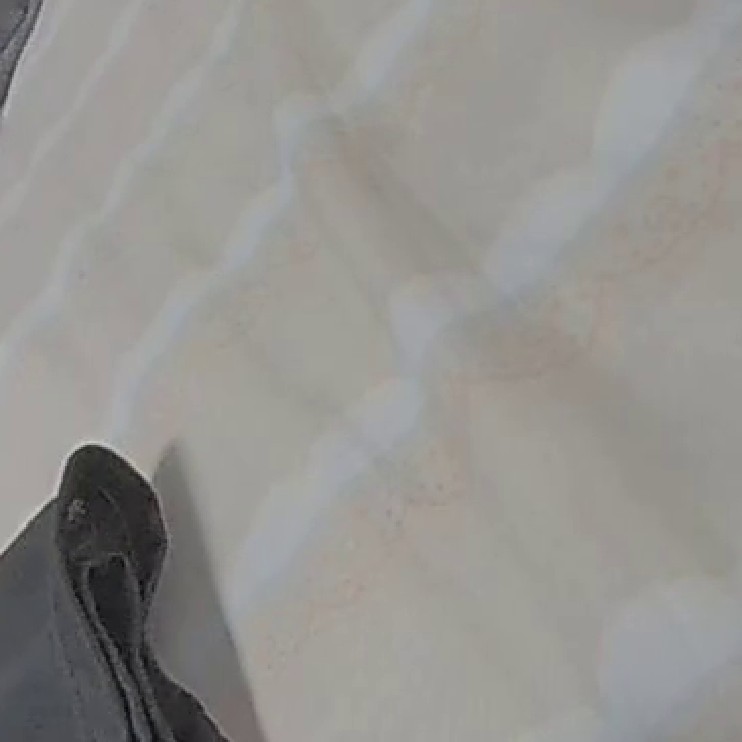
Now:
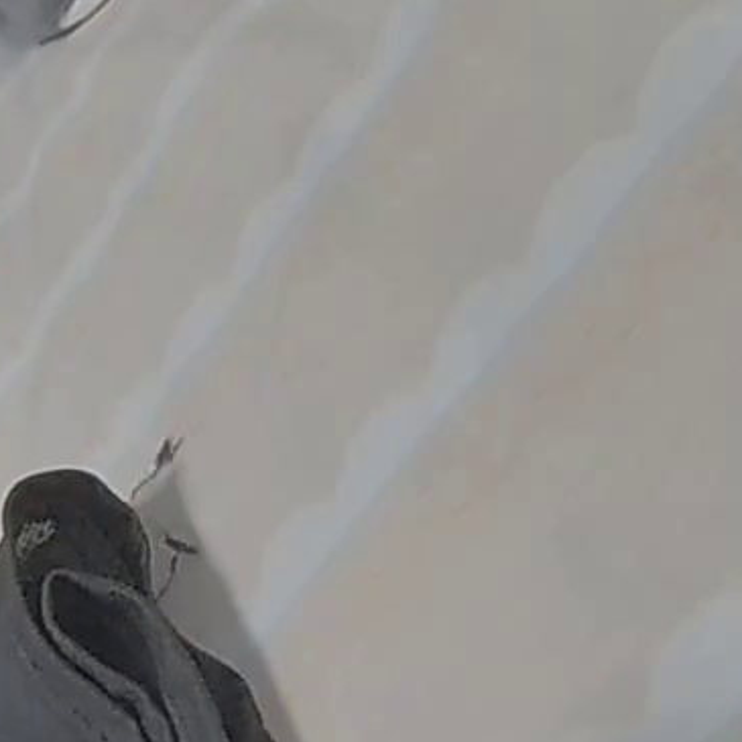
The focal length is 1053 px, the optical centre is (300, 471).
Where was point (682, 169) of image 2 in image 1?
[252, 628]
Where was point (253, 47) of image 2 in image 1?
[38, 352]
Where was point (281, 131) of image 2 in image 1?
[44, 454]
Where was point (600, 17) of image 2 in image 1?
[231, 452]
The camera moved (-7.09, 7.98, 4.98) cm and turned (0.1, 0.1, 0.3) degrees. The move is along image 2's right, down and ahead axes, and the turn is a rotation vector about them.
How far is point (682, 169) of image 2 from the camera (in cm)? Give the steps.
In image 1: (252, 628)
Lens distortion: too large to triangulate
Estimated depth ≈ 15.9 cm
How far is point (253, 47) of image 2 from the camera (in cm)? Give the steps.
In image 1: (38, 352)
Lens distortion: too large to triangulate
Estimated depth ≈ 27.8 cm
